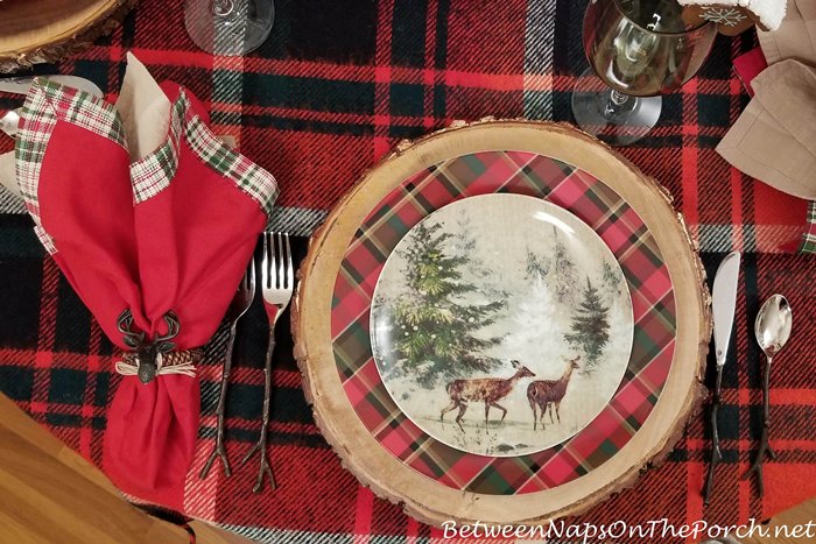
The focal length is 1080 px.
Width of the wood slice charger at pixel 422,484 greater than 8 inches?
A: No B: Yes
B: Yes
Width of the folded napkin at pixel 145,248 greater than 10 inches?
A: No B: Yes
A: No
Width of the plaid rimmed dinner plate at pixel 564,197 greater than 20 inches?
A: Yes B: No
B: No
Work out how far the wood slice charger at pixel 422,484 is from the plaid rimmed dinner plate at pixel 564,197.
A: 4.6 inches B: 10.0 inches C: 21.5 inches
B: 10.0 inches
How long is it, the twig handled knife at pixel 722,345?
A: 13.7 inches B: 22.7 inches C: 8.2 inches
C: 8.2 inches
